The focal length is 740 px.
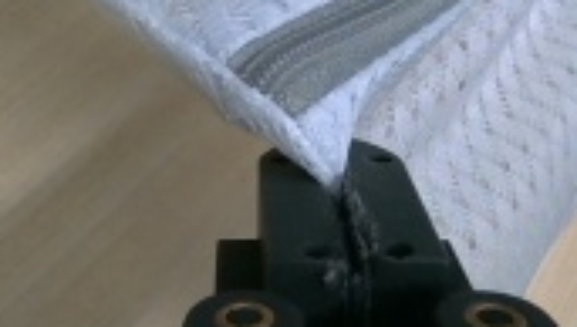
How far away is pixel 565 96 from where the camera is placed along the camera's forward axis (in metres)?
0.190

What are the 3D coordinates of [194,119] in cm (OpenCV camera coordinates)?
(-2.1, -1.0, 15.9)

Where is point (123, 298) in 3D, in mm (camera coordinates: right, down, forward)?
(-32, 26, 139)

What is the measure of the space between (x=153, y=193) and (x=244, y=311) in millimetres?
80

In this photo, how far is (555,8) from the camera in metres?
0.197

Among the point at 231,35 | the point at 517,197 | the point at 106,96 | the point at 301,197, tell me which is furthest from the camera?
the point at 517,197

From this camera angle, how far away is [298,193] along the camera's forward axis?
0.099 m

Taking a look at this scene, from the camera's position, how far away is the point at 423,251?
0.083 metres

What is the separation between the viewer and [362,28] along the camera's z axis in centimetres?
15.1

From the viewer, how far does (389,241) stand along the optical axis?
0.085 meters

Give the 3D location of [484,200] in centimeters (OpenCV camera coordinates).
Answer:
(4.5, 0.9, 17.1)

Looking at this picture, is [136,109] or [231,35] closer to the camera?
[231,35]

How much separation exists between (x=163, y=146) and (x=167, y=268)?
0.084ft

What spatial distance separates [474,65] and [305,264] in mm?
111

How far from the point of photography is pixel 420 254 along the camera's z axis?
0.270ft

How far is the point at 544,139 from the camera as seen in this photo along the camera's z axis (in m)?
0.183

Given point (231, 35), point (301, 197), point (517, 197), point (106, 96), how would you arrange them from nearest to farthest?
point (301, 197)
point (231, 35)
point (106, 96)
point (517, 197)

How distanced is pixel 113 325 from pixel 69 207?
0.024 metres

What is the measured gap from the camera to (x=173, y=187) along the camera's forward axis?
15.1 centimetres

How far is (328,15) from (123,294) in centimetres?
6.9

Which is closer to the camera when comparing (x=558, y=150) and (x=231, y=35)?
(x=231, y=35)

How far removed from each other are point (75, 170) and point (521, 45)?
4.51 inches

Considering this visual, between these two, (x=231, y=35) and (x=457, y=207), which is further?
(x=457, y=207)
